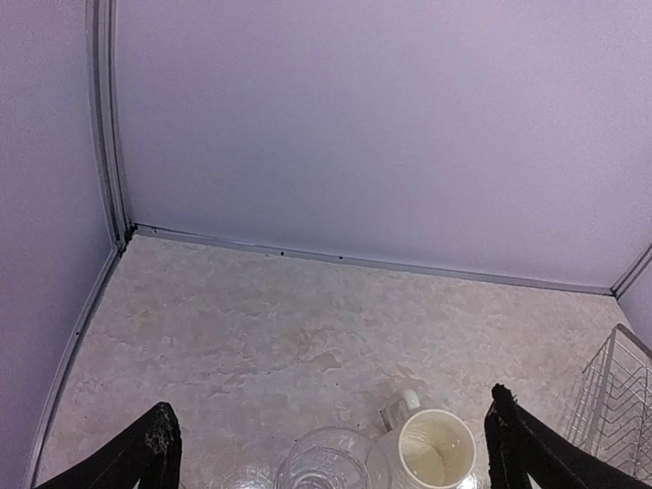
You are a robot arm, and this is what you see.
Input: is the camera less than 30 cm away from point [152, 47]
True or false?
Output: false
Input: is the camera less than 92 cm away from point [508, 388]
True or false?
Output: true
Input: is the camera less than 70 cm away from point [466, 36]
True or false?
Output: true
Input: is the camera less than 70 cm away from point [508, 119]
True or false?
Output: true
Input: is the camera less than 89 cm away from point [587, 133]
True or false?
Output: true
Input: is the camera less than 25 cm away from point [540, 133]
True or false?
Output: false
